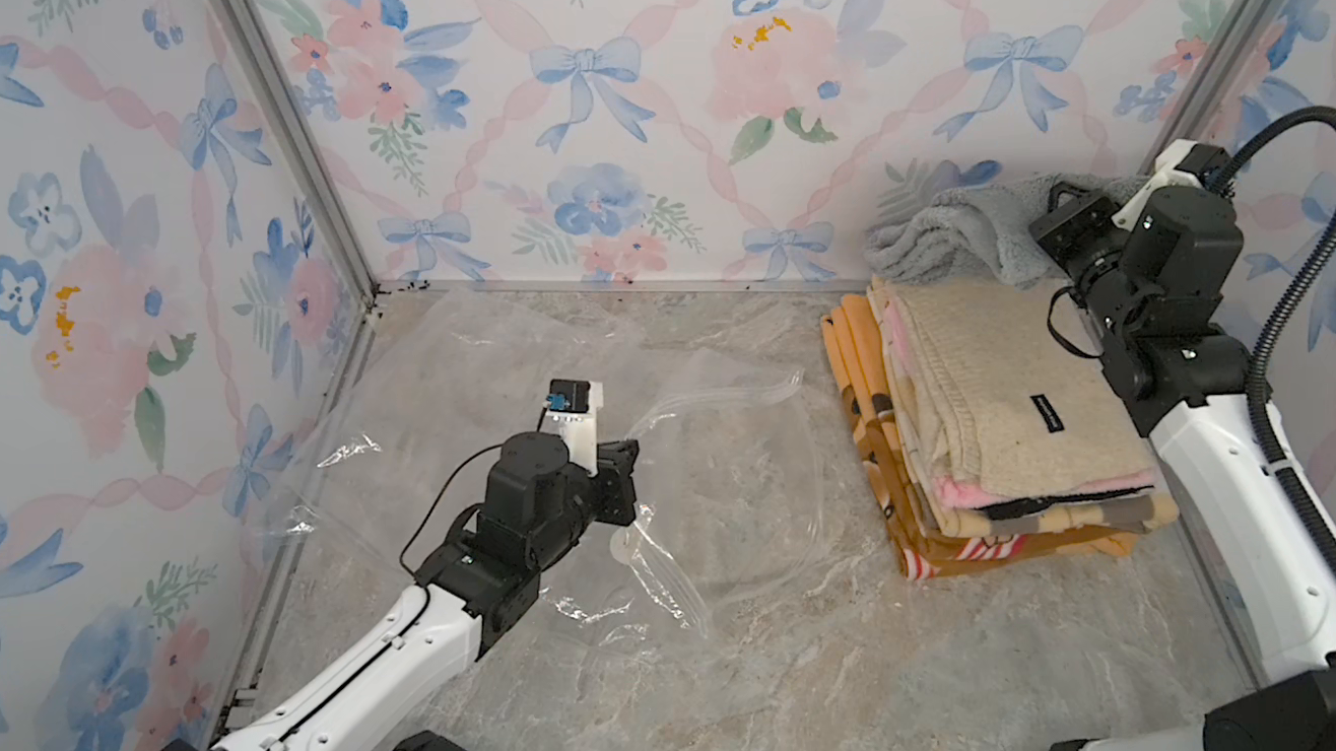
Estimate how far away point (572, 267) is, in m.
1.250
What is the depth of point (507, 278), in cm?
126.7
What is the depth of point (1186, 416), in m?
0.514
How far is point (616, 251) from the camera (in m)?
1.224
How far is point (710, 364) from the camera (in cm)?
114.3
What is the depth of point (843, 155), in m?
1.097
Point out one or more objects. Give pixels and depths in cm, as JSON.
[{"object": "yellow grey checked blanket", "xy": [1103, 519], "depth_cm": 87.5}, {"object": "orange cartoon print blanket", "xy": [880, 449], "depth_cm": 100.4}, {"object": "pink fleece blanket", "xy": [923, 439], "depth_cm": 87.6}]
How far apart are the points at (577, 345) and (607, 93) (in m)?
0.368
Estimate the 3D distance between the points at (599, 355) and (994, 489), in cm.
57.8
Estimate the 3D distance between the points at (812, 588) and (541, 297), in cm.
61.9
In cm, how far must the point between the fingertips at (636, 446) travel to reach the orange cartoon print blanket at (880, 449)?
36.2
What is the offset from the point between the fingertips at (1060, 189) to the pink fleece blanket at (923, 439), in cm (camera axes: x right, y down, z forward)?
-9.1, 25.8, 13.6
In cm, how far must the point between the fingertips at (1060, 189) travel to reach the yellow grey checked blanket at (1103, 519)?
39.3
